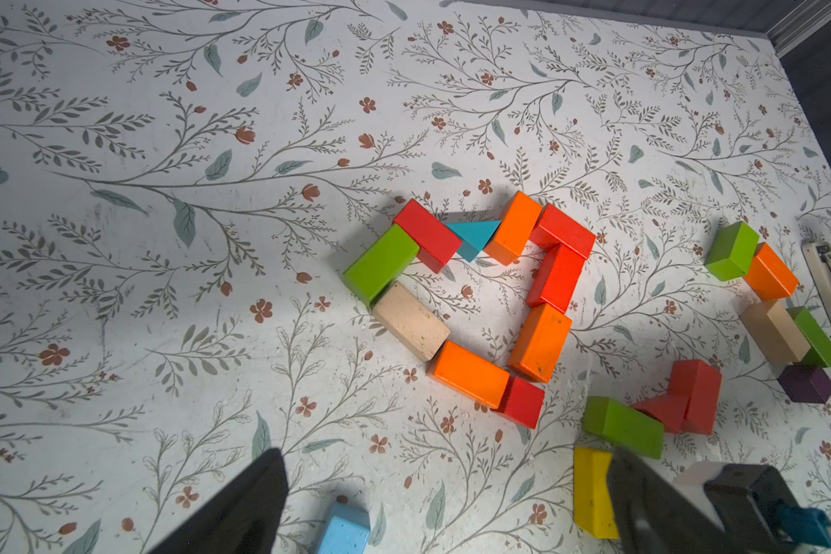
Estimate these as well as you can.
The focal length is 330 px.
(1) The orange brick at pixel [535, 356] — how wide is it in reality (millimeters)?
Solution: ~37mm
